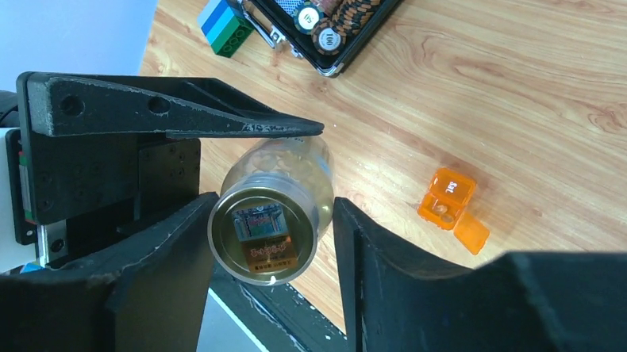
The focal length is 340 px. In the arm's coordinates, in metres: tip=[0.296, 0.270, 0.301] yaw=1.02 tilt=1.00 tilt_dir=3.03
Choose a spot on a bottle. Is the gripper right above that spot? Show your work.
Bottle: pixel (270, 219)
Spot straight below the gripper: (426, 172)
Offset right in the image ≈ 0.018 m, ignoring height (the point only appears left of the landing spot because of the viewpoint)
Offset up in the image ≈ -0.002 m
Image right, in the arm's axes = (cos(yaw), sin(yaw)) = (cos(1.02), sin(1.02)) = (0.523, 0.852)
Image up, in the arm's axes = (-sin(yaw), cos(yaw)) = (-0.852, 0.523)
Move = offset right × image right + offset up × image up = 0.018 × (0.523, 0.852) + (-0.002) × (-0.852, 0.523) = (0.011, 0.014) m
Goal = tip + move = (0.296, 0.270) + (0.011, 0.014) = (0.307, 0.284) m
Distance to move = √(0.011² + 0.014²) = 0.018 m
Lined up (within 0.02 m)? 0.018 < 0.02, so yes
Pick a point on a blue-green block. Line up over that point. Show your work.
Blue-green block: pixel (225, 26)
Spot straight below the gripper: (426, 172)
Offset right in the image ≈ -0.276 m
Offset up in the image ≈ 0.216 m
Image right, in the arm's axes = (cos(yaw), sin(yaw)) = (cos(1.02), sin(1.02)) = (0.523, 0.852)
Image up, in the arm's axes = (-sin(yaw), cos(yaw)) = (-0.852, 0.523)
Move = offset right × image right + offset up × image up = -0.276 × (0.523, 0.852) + 0.216 × (-0.852, 0.523) = (-0.328, -0.122) m
Goal = tip + move = (0.296, 0.270) + (-0.328, -0.122) = (-0.032, 0.148) m
Distance to move = √((-0.328)² + (-0.122)²) = 0.350 m
Already lined up (within 0.02 m)? 0.350 ≥ 0.02, so no
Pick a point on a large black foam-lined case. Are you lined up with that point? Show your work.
Large black foam-lined case: pixel (283, 32)
Spot straight below the gripper: (426, 172)
Offset right in the image ≈ -0.165 m
Offset up in the image ≈ 0.180 m
Image right, in the arm's axes = (cos(yaw), sin(yaw)) = (cos(1.02), sin(1.02)) = (0.523, 0.852)
Image up, in the arm's axes = (-sin(yaw), cos(yaw)) = (-0.852, 0.523)
Move = offset right × image right + offset up × image up = -0.165 × (0.523, 0.852) + 0.180 × (-0.852, 0.523) = (-0.240, -0.046) m
Goal = tip + move = (0.296, 0.270) + (-0.240, -0.046) = (0.056, 0.224) m
Distance to move = √((-0.240)² + (-0.046)²) = 0.244 m
Lined up (within 0.02 m)? 0.244 ≥ 0.02, so no
